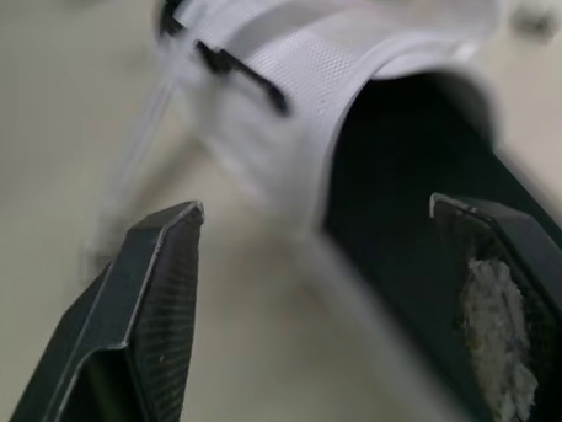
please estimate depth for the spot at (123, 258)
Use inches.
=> Roughly 2.9in from the viewpoint.
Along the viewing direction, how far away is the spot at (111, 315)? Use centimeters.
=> About 6.5cm from the camera.
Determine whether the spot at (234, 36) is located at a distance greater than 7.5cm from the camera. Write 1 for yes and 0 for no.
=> 1
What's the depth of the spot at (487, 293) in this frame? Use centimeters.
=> I'd estimate 7.9cm.
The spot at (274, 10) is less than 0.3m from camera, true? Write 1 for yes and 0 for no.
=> 1
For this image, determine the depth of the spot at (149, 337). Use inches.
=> 2.7in or so.
